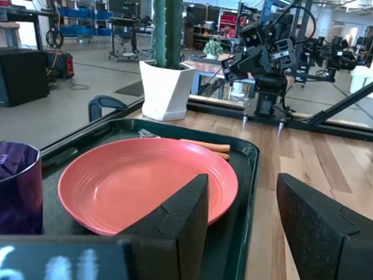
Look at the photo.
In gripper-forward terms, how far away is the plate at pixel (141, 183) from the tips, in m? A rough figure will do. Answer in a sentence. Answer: The forward offset of the plate at pixel (141, 183) from the gripper's fingertips along the gripper's axis is 0.26 m.
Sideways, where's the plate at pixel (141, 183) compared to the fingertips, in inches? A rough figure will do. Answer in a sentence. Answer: In the left-right direction, the plate at pixel (141, 183) is displaced from the claw by 6 in to the left.
